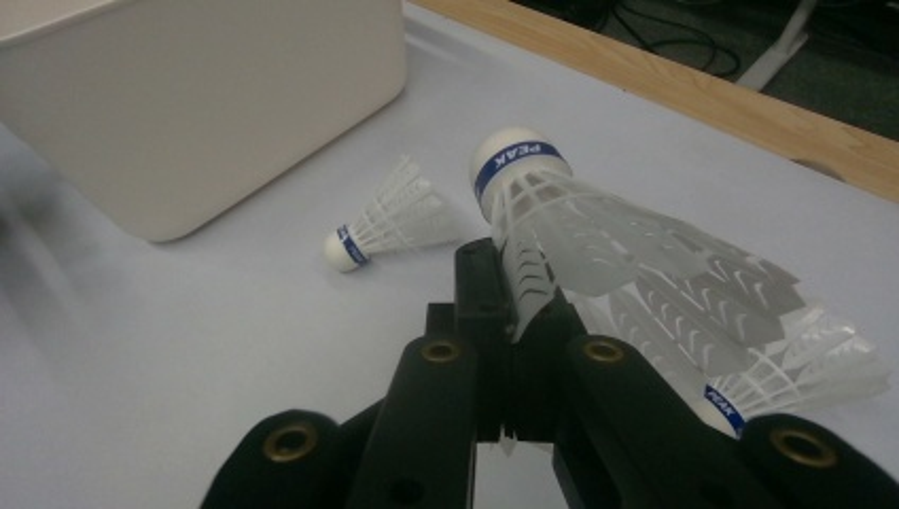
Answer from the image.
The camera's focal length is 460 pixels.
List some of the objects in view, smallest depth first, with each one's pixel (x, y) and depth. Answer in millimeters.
white plastic bin: [166, 115]; 246 mm
black cable: [702, 39]; 1542 mm

